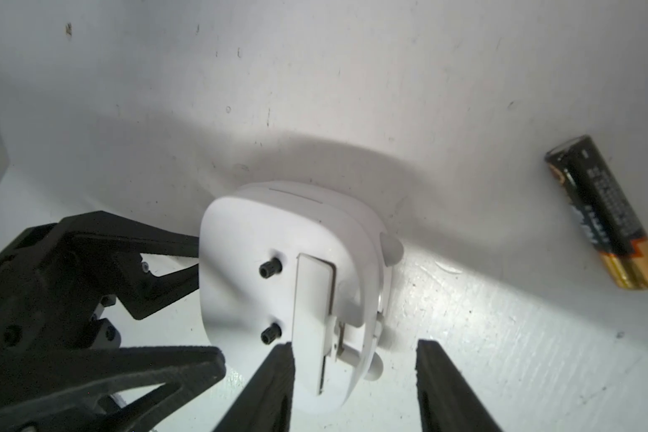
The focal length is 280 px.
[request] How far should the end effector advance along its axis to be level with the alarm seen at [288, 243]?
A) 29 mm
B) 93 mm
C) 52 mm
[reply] A) 29 mm
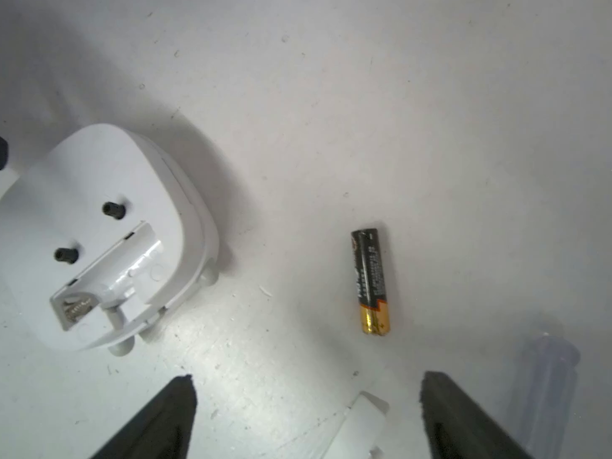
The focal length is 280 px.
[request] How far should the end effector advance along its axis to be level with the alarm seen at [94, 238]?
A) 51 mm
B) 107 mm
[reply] A) 51 mm
